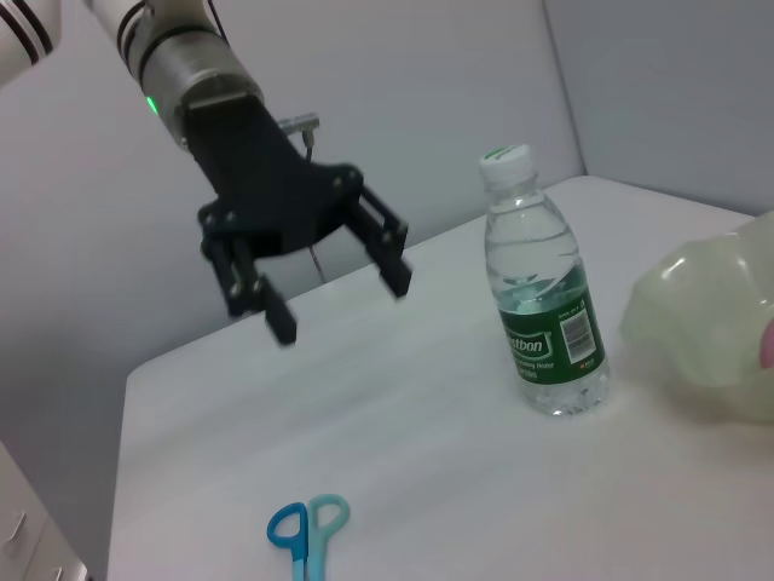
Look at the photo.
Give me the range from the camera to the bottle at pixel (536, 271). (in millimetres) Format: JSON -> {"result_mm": 449}
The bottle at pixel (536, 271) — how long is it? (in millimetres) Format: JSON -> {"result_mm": 182}
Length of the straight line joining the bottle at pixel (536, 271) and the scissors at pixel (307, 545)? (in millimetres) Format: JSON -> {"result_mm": 219}
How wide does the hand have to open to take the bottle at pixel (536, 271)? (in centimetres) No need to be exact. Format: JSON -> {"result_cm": 6}
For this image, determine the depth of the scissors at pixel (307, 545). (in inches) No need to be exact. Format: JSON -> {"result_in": 18}
